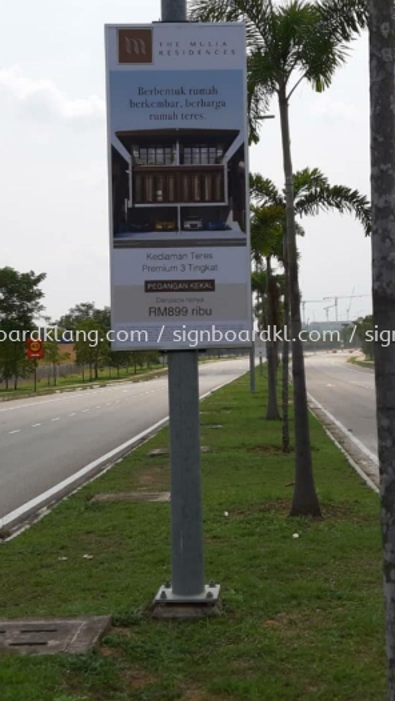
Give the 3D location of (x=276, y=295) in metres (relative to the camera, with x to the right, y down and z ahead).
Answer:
(1.98, -1.38, 24.58)

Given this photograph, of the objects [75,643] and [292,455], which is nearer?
[75,643]

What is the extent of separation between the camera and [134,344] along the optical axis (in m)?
6.66

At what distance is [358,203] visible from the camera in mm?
12974

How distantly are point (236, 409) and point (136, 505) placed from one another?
786 inches

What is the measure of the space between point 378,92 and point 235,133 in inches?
119

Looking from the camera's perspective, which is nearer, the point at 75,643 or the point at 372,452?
the point at 75,643

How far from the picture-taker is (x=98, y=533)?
32.1 feet

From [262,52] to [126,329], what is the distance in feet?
18.4

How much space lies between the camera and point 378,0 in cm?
371

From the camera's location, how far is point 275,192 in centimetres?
1533

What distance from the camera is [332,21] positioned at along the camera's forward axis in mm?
11002

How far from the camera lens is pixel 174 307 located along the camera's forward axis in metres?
6.65

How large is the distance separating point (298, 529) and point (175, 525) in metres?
2.90

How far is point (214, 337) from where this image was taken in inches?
263

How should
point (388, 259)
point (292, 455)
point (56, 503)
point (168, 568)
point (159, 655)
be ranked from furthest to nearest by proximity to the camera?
point (292, 455)
point (56, 503)
point (168, 568)
point (159, 655)
point (388, 259)

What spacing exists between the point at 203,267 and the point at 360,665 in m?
2.74

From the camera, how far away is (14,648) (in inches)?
227

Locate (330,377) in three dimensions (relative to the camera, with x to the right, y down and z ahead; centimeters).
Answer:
(888, 183, 6592)

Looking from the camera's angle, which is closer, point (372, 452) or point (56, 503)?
point (56, 503)

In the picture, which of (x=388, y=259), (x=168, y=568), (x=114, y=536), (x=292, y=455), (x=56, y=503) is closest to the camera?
(x=388, y=259)

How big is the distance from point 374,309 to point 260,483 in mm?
9468

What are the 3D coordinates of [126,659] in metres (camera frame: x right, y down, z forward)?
(-0.41, 1.75, 5.62)
